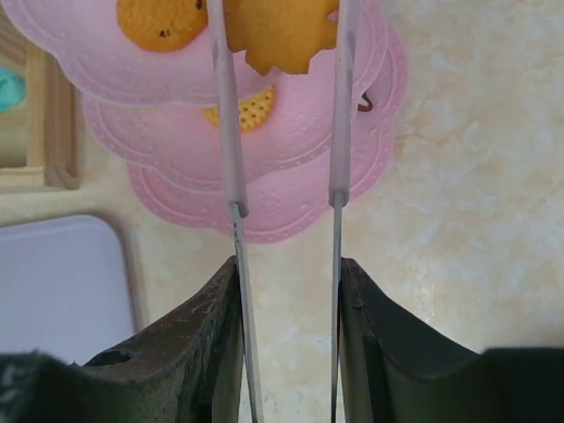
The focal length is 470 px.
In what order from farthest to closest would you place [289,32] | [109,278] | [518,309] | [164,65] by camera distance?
[109,278] > [518,309] > [164,65] > [289,32]

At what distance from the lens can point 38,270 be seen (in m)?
0.427

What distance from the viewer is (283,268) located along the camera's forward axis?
408 millimetres

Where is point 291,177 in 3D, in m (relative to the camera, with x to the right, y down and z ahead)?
(0.009, -0.029, 0.405)

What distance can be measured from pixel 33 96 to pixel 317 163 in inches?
9.16

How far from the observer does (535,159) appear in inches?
15.29

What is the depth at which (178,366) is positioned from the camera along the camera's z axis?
0.069 metres

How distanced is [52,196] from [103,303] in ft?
0.349

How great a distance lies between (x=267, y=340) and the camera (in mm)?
408

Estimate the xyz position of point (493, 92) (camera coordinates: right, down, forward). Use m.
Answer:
(0.184, -0.103, 0.393)

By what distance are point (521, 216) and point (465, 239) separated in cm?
5.1

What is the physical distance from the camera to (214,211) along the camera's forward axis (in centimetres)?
40.2

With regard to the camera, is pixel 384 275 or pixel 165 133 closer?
pixel 165 133

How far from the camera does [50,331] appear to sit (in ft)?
1.395

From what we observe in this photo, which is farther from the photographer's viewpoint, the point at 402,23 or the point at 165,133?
the point at 402,23

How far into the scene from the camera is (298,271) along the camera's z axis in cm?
40.6

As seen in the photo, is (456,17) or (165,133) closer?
(165,133)

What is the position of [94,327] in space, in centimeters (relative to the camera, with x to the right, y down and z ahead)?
(-16.4, 10.1, 42.2)

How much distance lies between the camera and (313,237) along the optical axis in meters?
0.406

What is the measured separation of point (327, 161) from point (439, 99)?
0.367ft

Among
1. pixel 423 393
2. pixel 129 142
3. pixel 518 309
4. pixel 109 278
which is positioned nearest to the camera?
pixel 423 393

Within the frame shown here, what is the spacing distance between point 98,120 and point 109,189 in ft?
0.444

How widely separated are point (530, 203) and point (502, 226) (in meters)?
0.031
